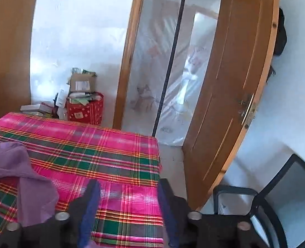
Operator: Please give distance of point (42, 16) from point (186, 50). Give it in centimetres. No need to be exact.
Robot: 147
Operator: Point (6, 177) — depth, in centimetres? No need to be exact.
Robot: 34
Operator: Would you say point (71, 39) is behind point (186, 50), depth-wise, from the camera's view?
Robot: No.
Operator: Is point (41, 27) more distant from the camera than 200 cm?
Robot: No.
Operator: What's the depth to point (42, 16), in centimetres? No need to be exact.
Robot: 113
